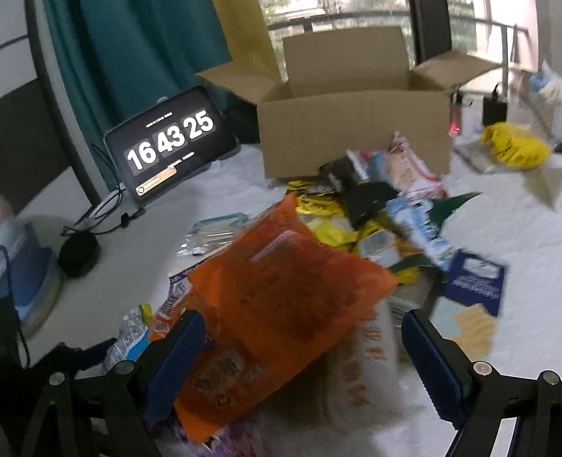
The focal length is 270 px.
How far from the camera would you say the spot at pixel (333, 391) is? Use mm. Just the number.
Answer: 128
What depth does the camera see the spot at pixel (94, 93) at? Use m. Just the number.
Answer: 0.470
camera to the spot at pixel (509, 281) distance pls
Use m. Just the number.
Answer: 0.185
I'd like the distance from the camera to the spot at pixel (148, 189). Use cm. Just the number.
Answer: 47.5
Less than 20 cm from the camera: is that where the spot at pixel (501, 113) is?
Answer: No.
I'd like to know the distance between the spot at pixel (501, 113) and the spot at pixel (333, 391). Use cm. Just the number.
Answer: 51.4
